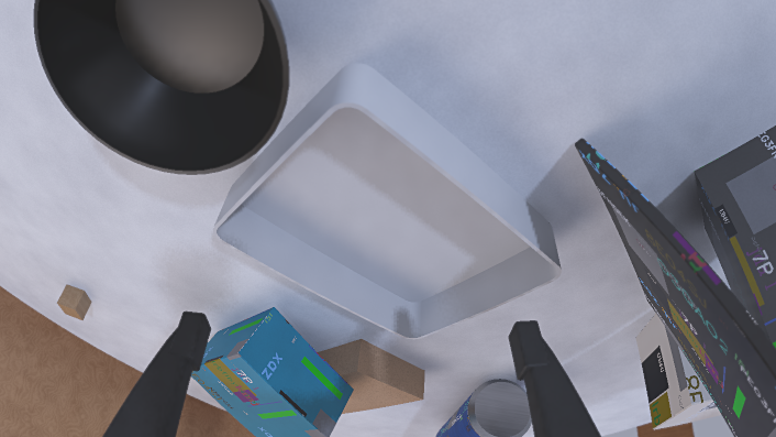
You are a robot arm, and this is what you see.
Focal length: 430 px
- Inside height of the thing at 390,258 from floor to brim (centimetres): 2.2
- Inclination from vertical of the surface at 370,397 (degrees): 90
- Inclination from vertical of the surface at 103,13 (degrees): 31
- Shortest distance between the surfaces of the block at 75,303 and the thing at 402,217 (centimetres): 20.4
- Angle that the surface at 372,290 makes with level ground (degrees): 89
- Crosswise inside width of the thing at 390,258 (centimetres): 8.8
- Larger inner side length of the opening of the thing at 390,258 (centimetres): 11.5
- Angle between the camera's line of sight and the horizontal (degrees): 41
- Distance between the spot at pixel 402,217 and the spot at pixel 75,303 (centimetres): 26.9
